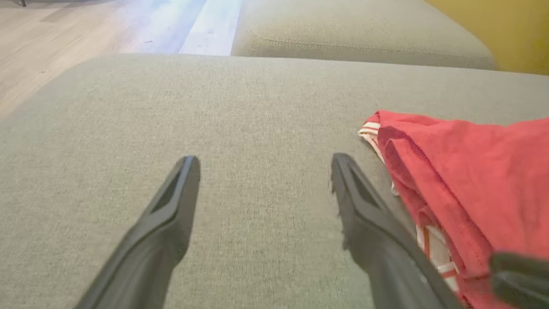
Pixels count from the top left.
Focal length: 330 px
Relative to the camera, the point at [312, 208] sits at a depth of 25 cm.
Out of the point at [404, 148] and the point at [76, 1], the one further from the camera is the point at [76, 1].
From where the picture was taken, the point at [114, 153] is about 28 cm away.
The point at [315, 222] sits 24 cm from the camera.
